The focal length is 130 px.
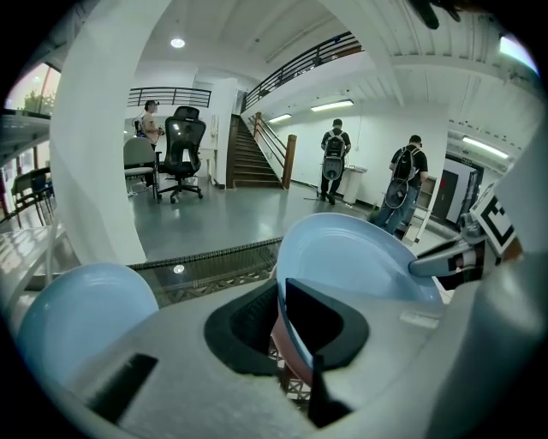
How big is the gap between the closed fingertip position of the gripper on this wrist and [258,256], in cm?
14.2

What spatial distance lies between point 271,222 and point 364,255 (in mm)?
1131

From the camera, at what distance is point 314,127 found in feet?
11.242

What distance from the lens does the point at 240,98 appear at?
4.723m

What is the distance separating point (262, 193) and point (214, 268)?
2.162m

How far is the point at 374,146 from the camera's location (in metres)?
2.286

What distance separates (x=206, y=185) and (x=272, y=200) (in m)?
1.393

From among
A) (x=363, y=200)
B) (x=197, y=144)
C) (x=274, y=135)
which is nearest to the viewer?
(x=197, y=144)

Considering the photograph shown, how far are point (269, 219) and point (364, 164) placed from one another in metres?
2.728

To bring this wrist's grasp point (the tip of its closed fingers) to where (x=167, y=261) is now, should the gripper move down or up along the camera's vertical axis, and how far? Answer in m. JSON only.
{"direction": "down", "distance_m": 0.025}

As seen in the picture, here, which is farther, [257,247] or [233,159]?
[233,159]

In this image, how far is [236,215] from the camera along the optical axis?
130.2 centimetres

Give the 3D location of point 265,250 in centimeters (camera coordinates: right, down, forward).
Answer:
(-2.6, 7.4, 25.8)

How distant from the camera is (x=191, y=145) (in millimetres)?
1289

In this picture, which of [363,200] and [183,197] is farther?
[363,200]

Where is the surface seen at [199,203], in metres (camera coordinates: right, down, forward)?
(-0.973, -0.140, 1.442)

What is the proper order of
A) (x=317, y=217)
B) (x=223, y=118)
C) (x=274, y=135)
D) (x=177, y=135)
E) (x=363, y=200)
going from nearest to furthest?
(x=317, y=217) → (x=177, y=135) → (x=223, y=118) → (x=363, y=200) → (x=274, y=135)

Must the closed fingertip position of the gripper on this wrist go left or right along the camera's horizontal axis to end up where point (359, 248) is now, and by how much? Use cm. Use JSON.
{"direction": "right", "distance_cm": 11.4}

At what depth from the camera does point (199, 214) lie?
119.3cm

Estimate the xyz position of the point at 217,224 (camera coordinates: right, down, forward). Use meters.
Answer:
(-0.545, 0.083, 1.088)

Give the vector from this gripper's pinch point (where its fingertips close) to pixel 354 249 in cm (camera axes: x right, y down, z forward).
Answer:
(10.4, -0.3, 6.1)

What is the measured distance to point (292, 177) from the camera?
179.62 inches

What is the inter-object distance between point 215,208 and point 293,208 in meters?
0.999

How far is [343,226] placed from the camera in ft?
0.599

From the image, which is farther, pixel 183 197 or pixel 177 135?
pixel 183 197

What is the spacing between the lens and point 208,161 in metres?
2.877

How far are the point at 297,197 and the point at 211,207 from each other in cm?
152.9
